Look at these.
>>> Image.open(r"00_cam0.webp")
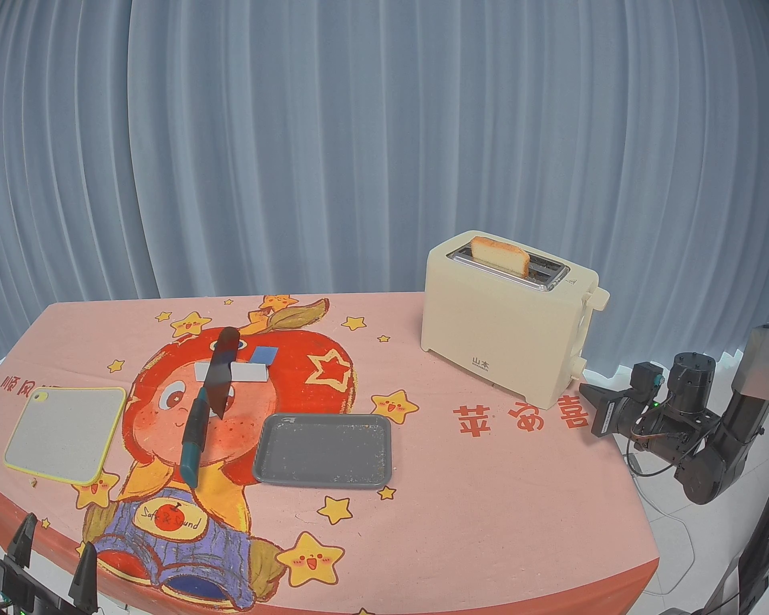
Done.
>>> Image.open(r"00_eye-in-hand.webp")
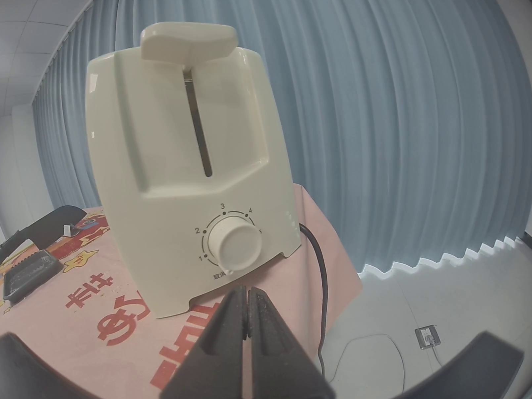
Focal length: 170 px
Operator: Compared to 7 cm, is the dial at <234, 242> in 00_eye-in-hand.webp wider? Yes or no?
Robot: no
